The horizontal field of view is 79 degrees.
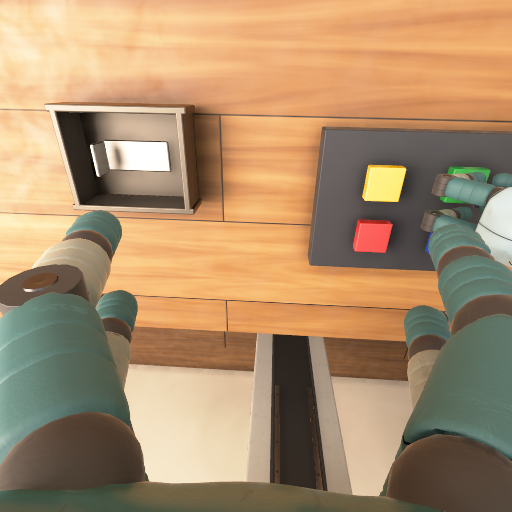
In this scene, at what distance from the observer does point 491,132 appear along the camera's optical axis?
0.351m

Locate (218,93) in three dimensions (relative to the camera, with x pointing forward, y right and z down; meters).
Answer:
(0.367, -0.044, -0.192)

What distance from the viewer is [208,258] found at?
477mm

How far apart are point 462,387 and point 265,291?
17.82 inches

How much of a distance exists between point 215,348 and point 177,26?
1.454 m

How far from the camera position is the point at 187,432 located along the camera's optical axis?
4.468 feet

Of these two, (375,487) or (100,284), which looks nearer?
(100,284)

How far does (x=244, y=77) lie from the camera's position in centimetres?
35.7

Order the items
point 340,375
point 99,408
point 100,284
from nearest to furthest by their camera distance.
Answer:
point 99,408, point 100,284, point 340,375

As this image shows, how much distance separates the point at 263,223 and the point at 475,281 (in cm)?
37.1

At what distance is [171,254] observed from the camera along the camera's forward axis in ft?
1.565

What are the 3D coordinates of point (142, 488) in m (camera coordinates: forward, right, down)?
(0.037, -0.014, 0.028)

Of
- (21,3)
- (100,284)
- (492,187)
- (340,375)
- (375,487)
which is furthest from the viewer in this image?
(340,375)

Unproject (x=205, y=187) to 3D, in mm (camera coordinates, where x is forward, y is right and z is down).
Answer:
(423, -69, -93)

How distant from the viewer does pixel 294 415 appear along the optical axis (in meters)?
0.739

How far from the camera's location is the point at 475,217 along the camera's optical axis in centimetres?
38.9

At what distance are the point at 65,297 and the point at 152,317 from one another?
50.3 centimetres

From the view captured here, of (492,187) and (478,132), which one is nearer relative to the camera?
(492,187)

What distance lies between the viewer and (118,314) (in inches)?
4.82

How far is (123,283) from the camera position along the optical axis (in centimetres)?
50.9

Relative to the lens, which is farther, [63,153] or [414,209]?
[414,209]

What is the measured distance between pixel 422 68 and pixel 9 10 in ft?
1.505

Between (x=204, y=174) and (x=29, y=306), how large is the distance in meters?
0.371
